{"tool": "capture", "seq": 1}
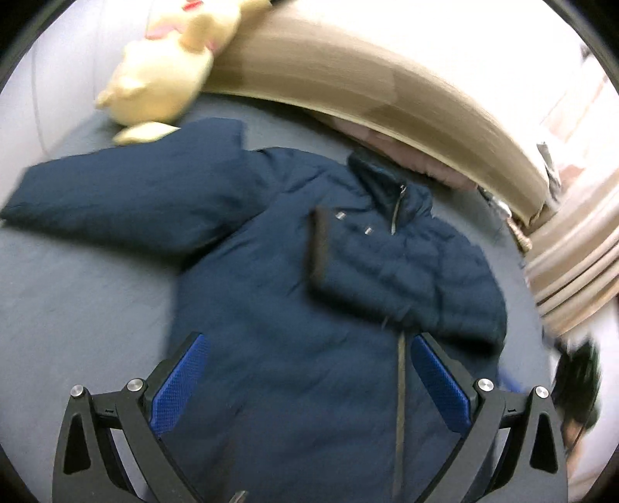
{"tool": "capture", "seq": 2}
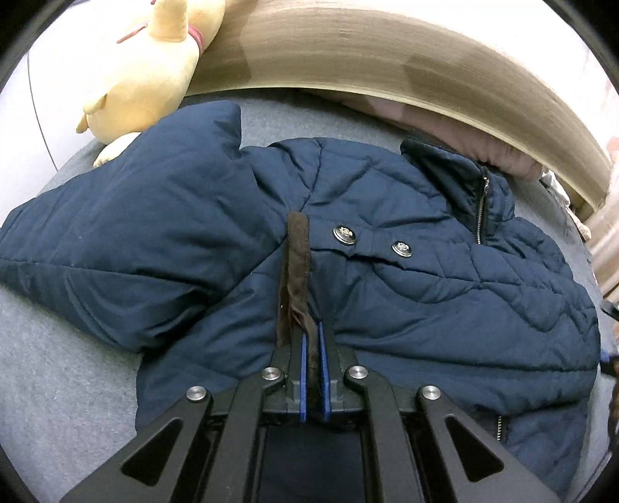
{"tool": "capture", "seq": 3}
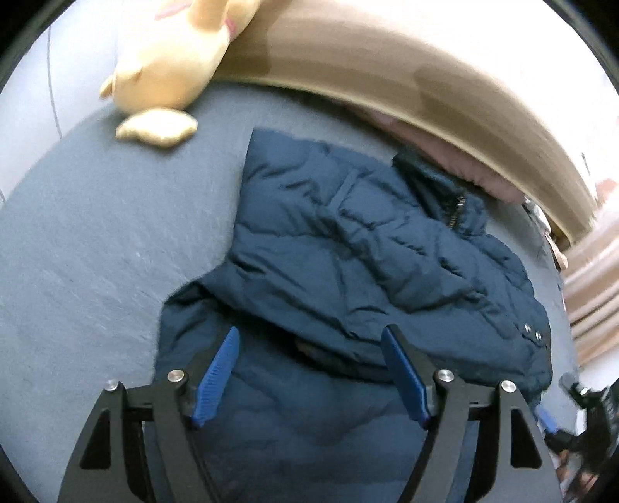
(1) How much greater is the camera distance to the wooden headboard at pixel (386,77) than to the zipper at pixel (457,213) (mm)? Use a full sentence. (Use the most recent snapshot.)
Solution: Depth-wise, the wooden headboard at pixel (386,77) exceeds the zipper at pixel (457,213) by 52 millimeters.
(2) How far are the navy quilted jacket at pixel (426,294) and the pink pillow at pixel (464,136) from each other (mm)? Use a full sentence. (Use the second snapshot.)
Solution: The direct distance between the navy quilted jacket at pixel (426,294) and the pink pillow at pixel (464,136) works out to 396 millimeters.
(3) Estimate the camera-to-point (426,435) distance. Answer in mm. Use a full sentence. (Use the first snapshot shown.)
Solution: Point (426,435) has a depth from the camera of 181 millimeters.
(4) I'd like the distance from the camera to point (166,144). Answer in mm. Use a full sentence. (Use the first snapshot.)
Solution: Point (166,144) is at a depth of 205 millimeters.
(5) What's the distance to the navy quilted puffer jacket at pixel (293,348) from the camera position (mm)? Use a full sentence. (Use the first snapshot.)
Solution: The distance between the lens and the navy quilted puffer jacket at pixel (293,348) is 189 millimeters.
